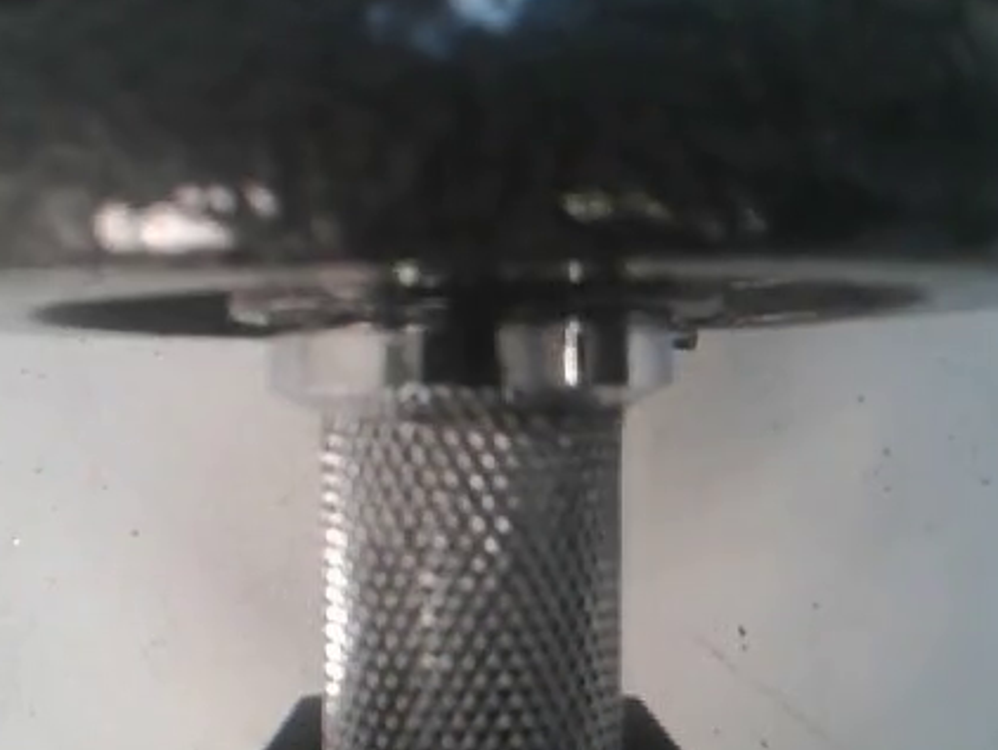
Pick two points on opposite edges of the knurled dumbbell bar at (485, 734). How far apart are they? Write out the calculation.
Real size ≈ 2.3 cm
Edge pixels: (322, 734), (620, 734)
Apparent size = 620 − 322 = 298 px
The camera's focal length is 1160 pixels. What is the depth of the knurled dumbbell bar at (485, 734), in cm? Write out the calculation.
Depth = focal length × real size ÷ apparent size = 1160 × 2.3 ÷ 298 = 9.0 cm
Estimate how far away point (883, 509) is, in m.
0.14
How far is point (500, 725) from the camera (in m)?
0.08
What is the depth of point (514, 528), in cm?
8.3
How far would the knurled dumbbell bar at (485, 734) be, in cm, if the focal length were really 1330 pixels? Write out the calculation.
Depth = focal length × real size ÷ apparent size = 1330 × 2.3 ÷ 298 = 10.3 cm
